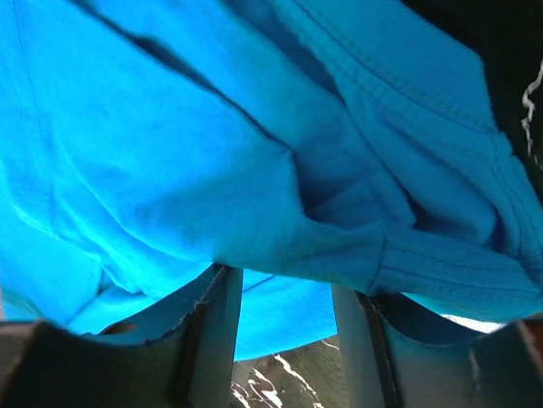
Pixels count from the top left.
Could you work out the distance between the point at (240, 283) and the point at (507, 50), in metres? ~0.106 m
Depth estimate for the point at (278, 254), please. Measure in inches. Estimated at 4.7 in.
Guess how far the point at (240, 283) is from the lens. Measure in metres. I'd estimate 0.138 m.
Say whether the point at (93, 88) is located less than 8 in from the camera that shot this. Yep.
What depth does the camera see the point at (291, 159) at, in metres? Looks like 0.120 m.
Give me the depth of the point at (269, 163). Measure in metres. The point at (269, 163) sits about 0.123 m away.
